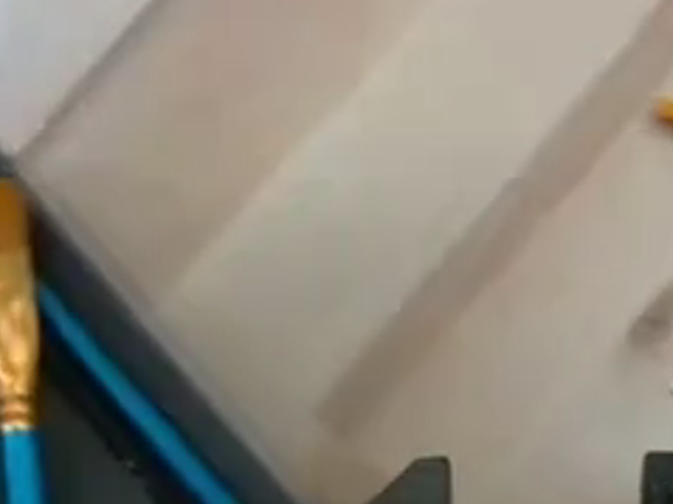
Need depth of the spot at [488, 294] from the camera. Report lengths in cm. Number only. 21.0
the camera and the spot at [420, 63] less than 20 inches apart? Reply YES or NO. YES
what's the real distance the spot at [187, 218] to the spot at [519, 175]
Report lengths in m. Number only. 0.079
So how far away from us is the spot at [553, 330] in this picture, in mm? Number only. 207
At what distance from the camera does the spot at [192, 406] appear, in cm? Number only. 21.1
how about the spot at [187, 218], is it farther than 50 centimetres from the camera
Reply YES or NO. NO
